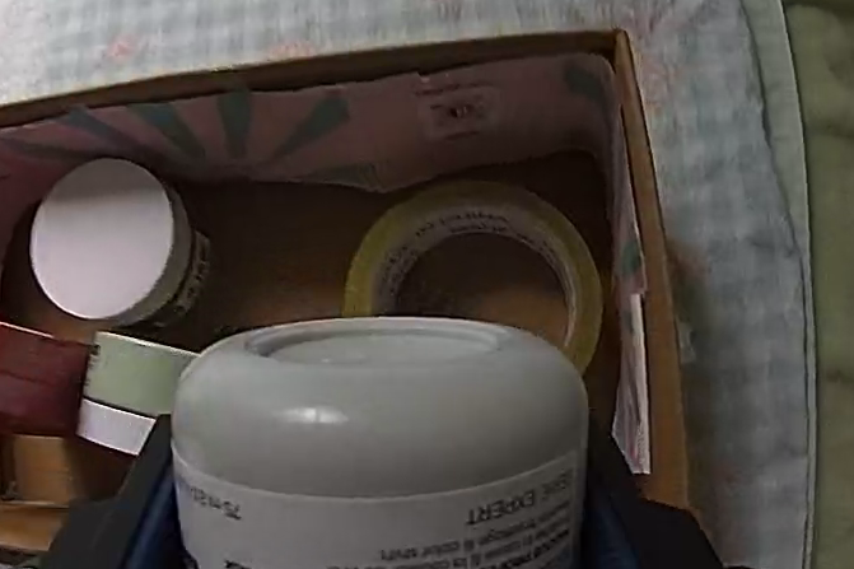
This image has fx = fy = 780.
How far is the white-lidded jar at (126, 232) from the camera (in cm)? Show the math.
Physical size ≈ 6.7 cm
Endpoints: (81, 320), (156, 175)
Size in pixels = √((156 - 81)² + (320 - 175)²) = 163 px
Depth = focal length × physical size / size in pixels = 780 × 6.7 / 163 = 32.1 cm
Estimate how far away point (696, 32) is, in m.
0.326
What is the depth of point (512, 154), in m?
0.323
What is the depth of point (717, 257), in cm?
30.5
